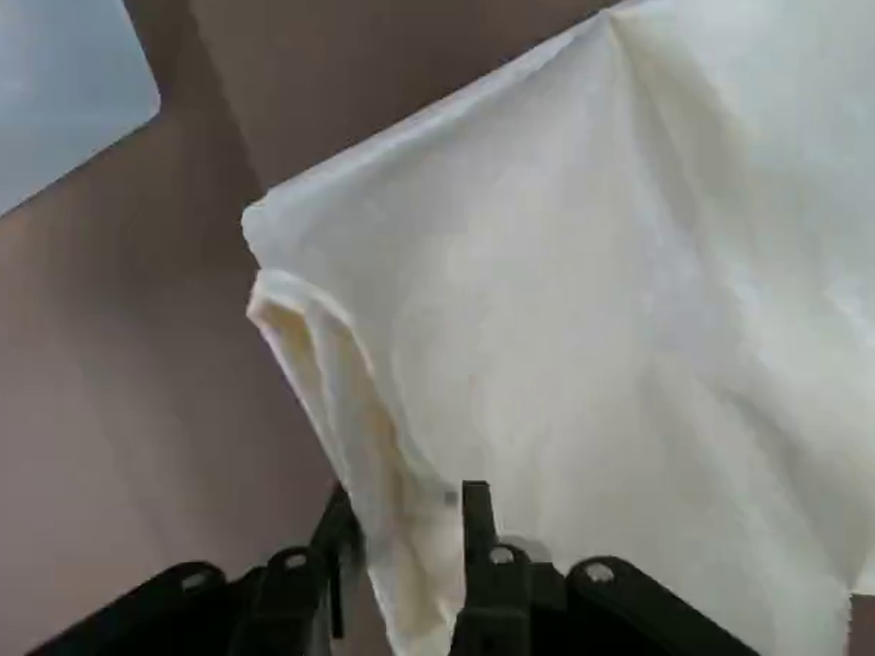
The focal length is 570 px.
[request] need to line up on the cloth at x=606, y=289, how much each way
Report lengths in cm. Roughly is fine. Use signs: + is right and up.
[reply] 7, 5
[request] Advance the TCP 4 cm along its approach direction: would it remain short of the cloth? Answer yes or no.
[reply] Yes
